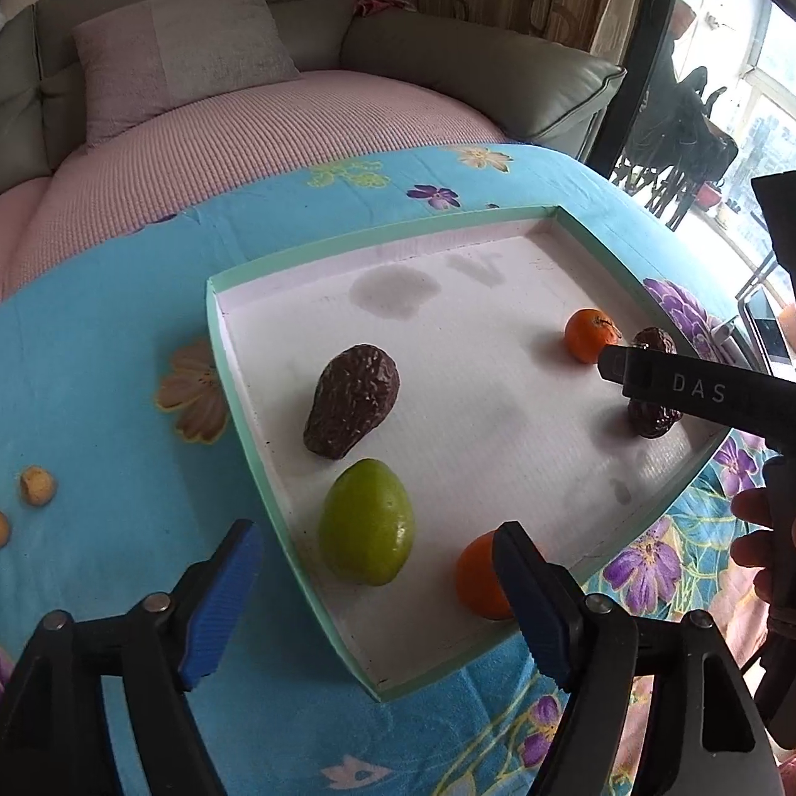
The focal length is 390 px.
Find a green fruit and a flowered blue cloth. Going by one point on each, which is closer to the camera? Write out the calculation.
Green fruit: at (368, 522), depth ≈ 14.0 cm
Flowered blue cloth: at (53, 383), depth ≈ 19.9 cm
Depths: 14.0 < 19.9
Closer to the camera: green fruit
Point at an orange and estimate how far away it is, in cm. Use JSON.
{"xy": [476, 581], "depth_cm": 14.2}
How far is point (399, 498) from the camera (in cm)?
14.9
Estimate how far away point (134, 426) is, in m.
0.191
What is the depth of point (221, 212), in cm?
28.2
